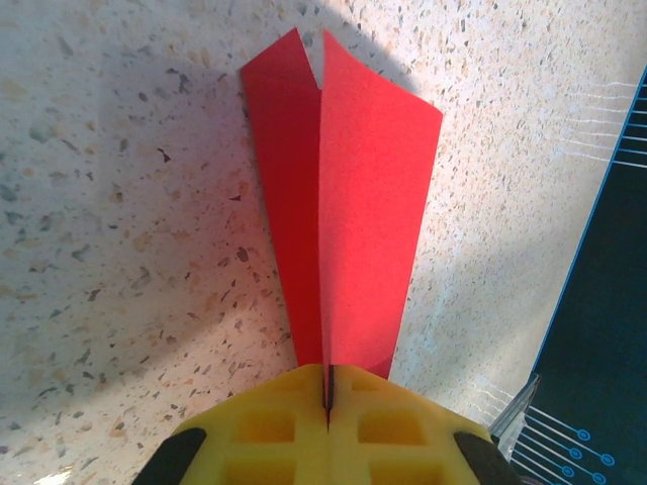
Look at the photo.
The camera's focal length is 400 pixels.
**Up or down in the image to point at the thin bright red folded paper at (349,202)?**
For pointing at the thin bright red folded paper at (349,202), the required shift in the wrist image is up.

**Depth of the thin bright red folded paper at (349,202) from the viewer? A rough figure will do.**
The thin bright red folded paper at (349,202) appears at a camera distance of 0.13 meters.

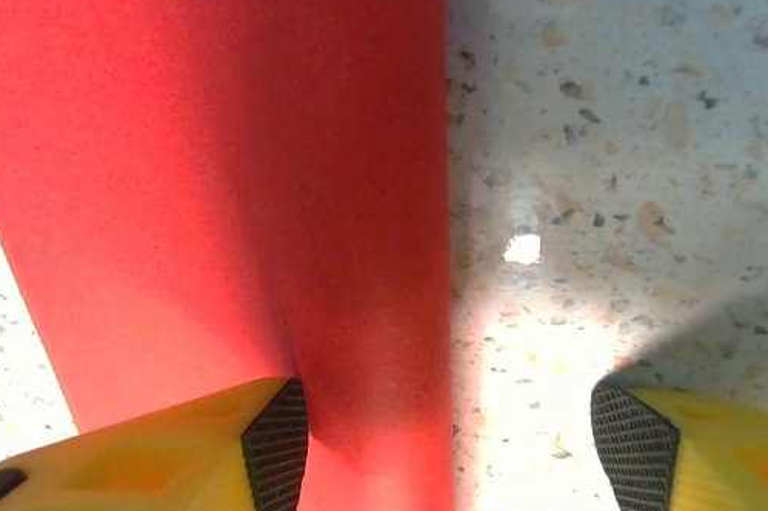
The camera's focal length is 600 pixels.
**Up or down in the image to point at the paper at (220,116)?**
For pointing at the paper, the required shift in the wrist image is up.

**Depth of the paper from the viewer? A rough figure will do.**
The paper appears at a camera distance of 0.08 meters.

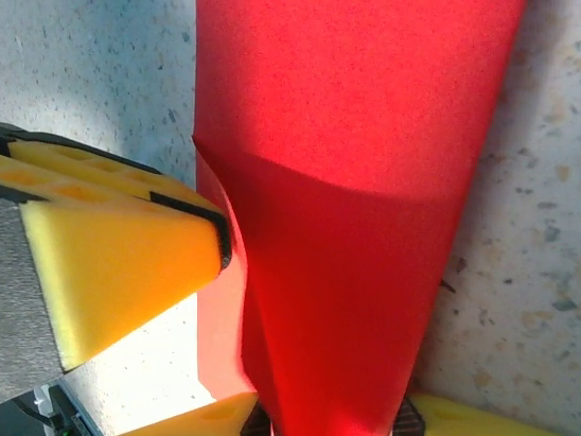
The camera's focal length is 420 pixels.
**Up or down in the image to point at the paper at (357,160)?**
For pointing at the paper at (357,160), the required shift in the wrist image is up.

**Depth of the paper at (357,160) from the viewer? A rough figure will do.**
The paper at (357,160) appears at a camera distance of 0.08 meters.

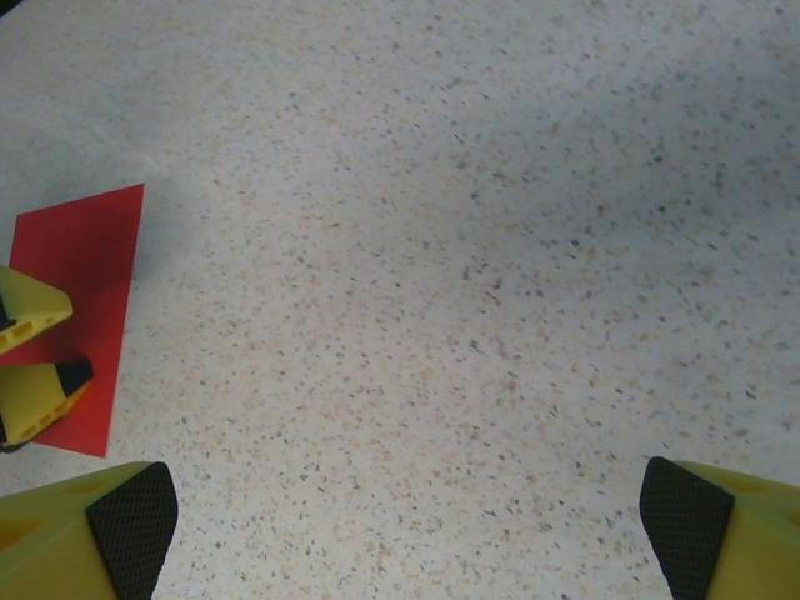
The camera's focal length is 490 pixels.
**Depth of the sheet at (81,288) from the viewer? A rough figure will do.**
The sheet at (81,288) appears at a camera distance of 0.38 meters.

